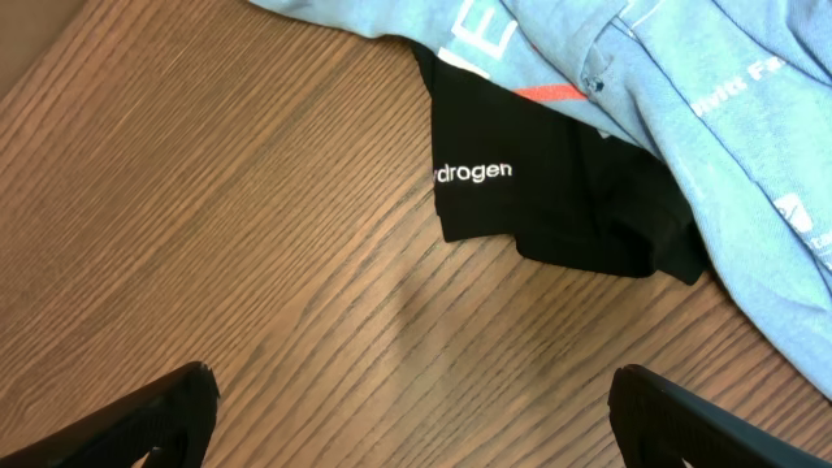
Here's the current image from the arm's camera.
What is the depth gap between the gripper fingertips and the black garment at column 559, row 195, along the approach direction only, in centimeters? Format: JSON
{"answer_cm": 13.1}
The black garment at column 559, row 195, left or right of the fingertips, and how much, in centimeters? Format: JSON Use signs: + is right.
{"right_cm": 7.4}
